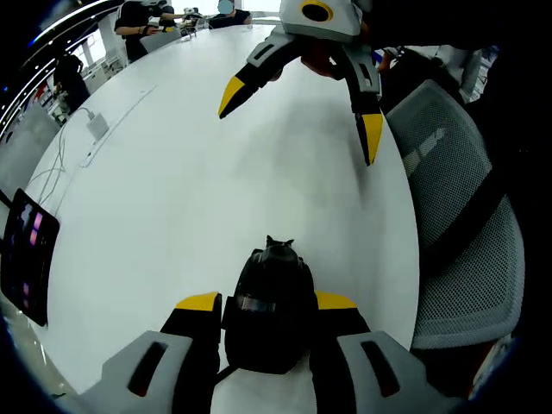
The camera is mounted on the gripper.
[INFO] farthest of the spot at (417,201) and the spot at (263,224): spot at (417,201)
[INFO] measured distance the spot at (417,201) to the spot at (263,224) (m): 0.248
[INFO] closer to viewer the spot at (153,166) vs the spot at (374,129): spot at (374,129)
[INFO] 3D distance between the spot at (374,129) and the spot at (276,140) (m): 0.142
